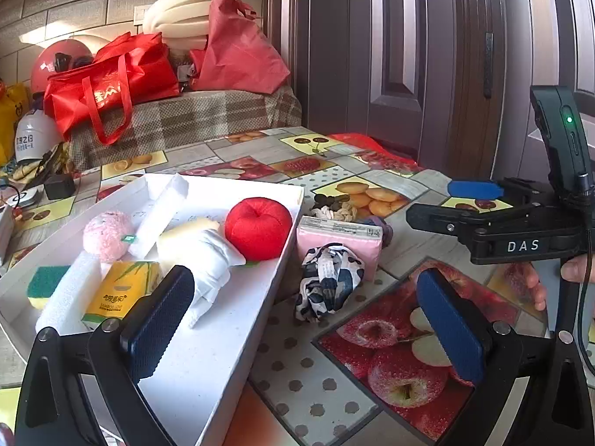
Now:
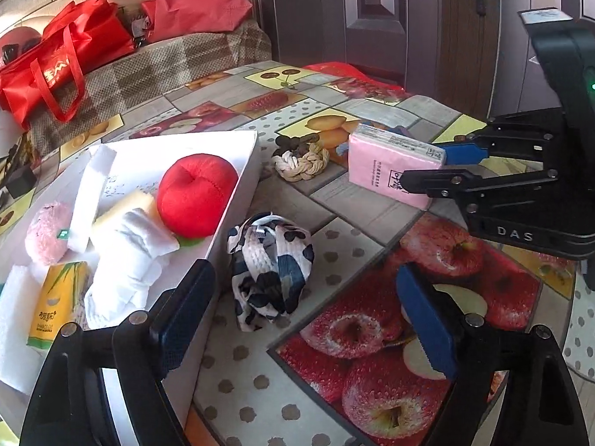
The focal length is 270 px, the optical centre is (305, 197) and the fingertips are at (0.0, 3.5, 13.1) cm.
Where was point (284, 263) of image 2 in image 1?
[342, 274]
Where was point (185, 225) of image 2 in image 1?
[253, 247]
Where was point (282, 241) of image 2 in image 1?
[346, 262]
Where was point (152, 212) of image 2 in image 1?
[221, 234]
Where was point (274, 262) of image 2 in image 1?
[336, 273]
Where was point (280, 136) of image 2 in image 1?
[318, 195]
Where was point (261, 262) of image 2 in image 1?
[328, 270]
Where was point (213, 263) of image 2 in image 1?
[278, 276]
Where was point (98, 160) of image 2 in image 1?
[178, 185]
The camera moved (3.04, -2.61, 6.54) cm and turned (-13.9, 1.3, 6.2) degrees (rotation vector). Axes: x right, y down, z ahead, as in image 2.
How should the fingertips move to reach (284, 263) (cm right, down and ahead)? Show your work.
Same point in image 1: (342, 274)
Lens distortion: small
With the camera's turn undone = (342, 274) rotated by (13.9, -1.3, -6.2) degrees = (339, 203)
Disparity in y = 203 - 263 = -60 px
Pixels from centre = 203 - 197 = 6 px
Depth = (focal length * move down - pixels from centre * move ahead) / disparity = (270 * (-2.61) - 6 * 6.54) / (-60) = (-704.7 - 39.24) / (-60) = -743.94 / (-60) = 12.4 cm
Right of the camera = (x - centre x) * depth / focal length = (284 - 305) * 12.4 / 270 = -1.0 cm
Down from the camera = (y - centre y) * depth / focal length = (263 - 197) * 12.4 / 270 = 3.0 cm
From the fingertips = (right, down, depth) - fingertips = (-1.0, 3.0, 12.4) - (0.0, 3.5, 13.1) = (-1.0, -0.5, -0.7) cm
Would closing now pinch that exact spot? yes
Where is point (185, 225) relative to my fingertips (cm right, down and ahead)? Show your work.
Same point in image 1: (253, 247)
Lens distortion: too large to triangulate
Depth by eye ≈ 17.3 cm
Right of the camera ≈ -8.3 cm
Down from the camera ≈ 1.9 cm
From the fingertips = (right, down, depth) - fingertips = (-8.3, 1.9, 17.3) - (0.0, 3.5, 13.1) = (-8.3, -1.6, 4.2) cm
Would closing now pinch that exact spot? no
